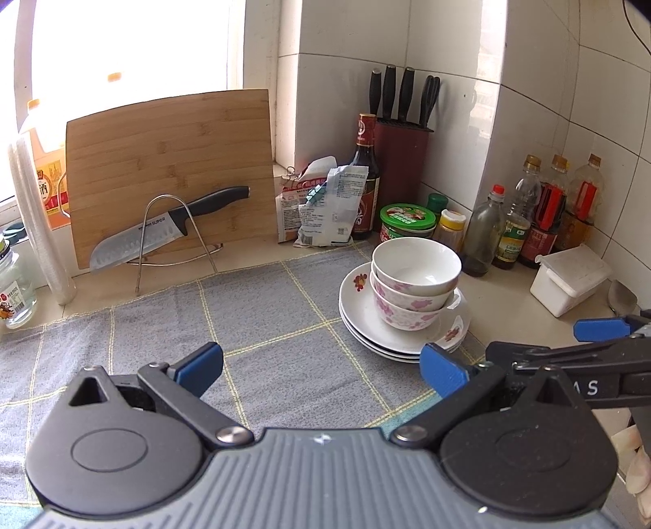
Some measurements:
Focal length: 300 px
[request] how far away is the grey checked cloth at (162, 325) from the camera in this shot
[cm]
[reply] 38.7
[request] how far away is the spot at (287, 79) from the camera in this shot
[cm]
[reply] 51.3
[request] how far away is the spot at (554, 394) from the camera in this shot
[cm]
[reply] 6.5
[request] how far away is the spot at (315, 159) from the camera in this shot
[cm]
[reply] 59.2
[request] how far away is the spot at (539, 201) from the camera in this shot
[cm]
[reply] 49.7
[request] how far away is the spot at (225, 296) from the camera in this shot
[cm]
[reply] 44.9
[request] What's the range from the camera to the spot at (402, 233) in cm?
[reply] 51.6
